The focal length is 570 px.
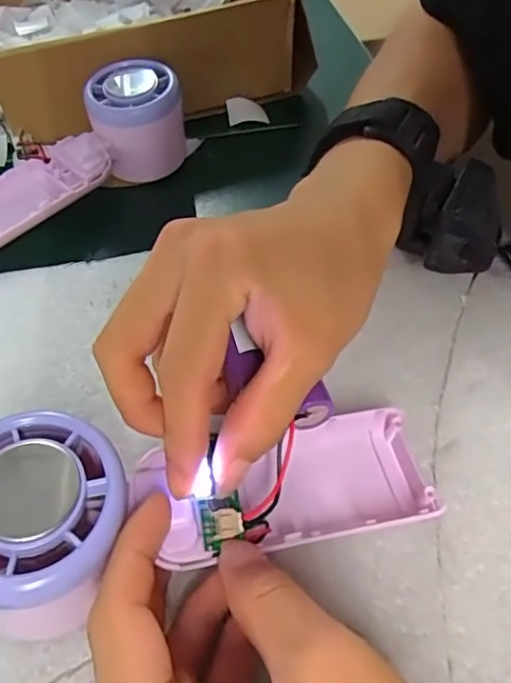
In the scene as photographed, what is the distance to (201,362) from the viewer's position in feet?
0.586

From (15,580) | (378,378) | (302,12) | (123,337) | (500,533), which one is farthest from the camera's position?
(302,12)

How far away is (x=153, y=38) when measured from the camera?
32.8 centimetres

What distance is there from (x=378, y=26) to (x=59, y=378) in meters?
0.778

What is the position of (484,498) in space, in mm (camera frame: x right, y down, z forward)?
(85, 57, 227)

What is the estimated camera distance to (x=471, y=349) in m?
0.266

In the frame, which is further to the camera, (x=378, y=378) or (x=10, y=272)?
(x=10, y=272)

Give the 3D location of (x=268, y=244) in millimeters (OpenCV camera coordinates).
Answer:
(4, -32, 183)

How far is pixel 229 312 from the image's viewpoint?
17.8 cm

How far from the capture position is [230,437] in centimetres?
19.3

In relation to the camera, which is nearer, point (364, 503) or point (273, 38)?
point (364, 503)

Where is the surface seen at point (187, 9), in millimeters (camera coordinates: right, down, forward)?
(-59, -293, 467)

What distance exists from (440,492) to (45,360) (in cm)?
17.7

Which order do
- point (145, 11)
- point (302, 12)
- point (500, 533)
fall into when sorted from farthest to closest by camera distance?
point (145, 11) > point (302, 12) > point (500, 533)

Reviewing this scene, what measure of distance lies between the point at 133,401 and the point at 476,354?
0.157 m

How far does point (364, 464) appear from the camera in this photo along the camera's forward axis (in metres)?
0.232

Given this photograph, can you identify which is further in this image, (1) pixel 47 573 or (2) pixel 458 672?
(2) pixel 458 672

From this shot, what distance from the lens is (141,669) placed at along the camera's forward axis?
0.144 m

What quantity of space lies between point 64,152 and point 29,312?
103mm

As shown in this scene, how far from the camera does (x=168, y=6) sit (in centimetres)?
45.3

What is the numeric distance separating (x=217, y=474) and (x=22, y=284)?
0.159 meters

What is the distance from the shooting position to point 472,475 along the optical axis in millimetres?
232

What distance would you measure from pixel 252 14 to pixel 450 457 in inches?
11.18
